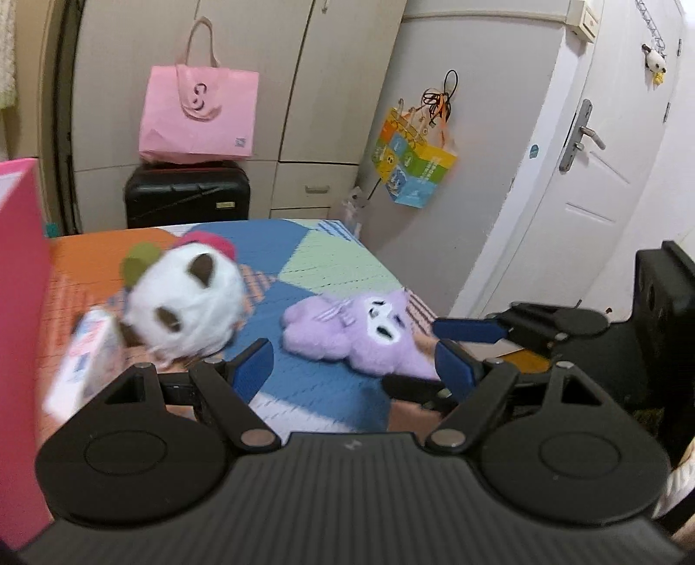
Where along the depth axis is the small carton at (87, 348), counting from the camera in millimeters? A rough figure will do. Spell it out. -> One hundred thirty-three millimetres.
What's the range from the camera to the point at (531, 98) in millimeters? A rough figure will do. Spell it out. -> Six hundred one millimetres.
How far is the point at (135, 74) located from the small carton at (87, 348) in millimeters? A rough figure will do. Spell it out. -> Eight hundred eighty-two millimetres.
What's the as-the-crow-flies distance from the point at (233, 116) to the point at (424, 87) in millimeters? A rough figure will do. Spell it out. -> Six hundred millimetres.
